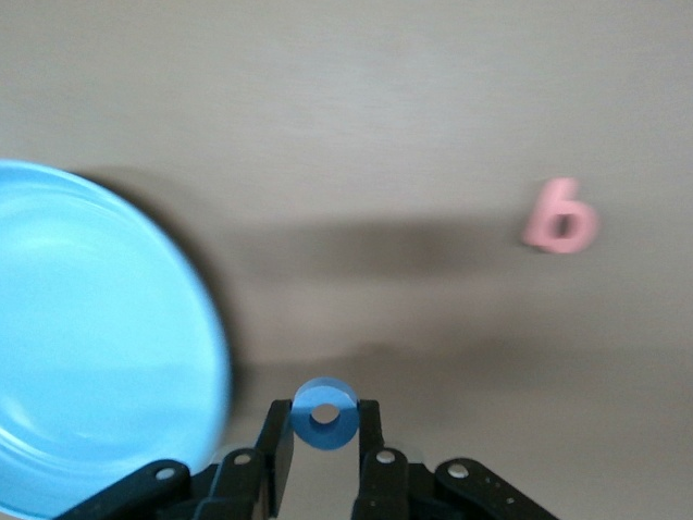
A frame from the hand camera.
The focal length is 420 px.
the blue plate at (86, 347) camera range (mm): 232
distant one of the point at (546, 458), the point at (623, 193): point at (546, 458)
real distance the blue plate at (86, 347) to the point at (670, 54) (mm): 317
